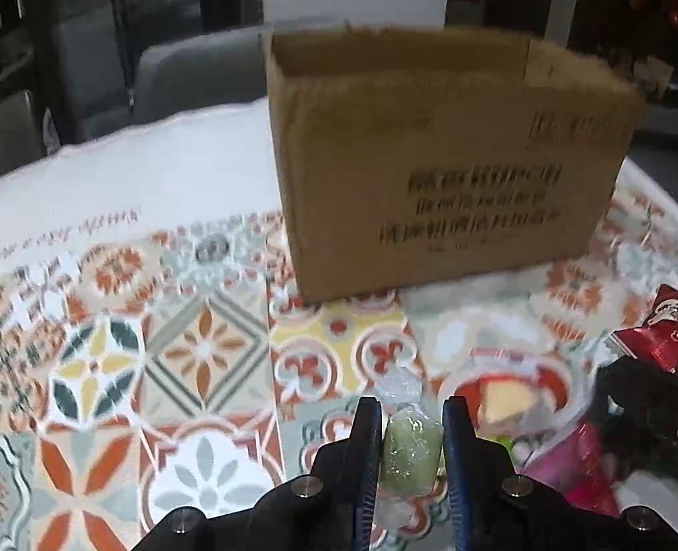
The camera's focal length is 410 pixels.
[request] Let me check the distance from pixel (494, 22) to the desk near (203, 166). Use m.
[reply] ~3.286 meters
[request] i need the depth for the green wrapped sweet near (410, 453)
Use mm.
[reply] 115 millimeters from the camera.
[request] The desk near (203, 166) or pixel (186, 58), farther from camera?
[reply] That's pixel (186, 58).
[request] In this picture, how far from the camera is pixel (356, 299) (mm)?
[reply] Maybe 282 millimeters.
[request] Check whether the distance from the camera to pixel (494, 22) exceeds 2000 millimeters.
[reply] yes
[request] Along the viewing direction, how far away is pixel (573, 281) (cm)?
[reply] Close to 28.4 centimeters.
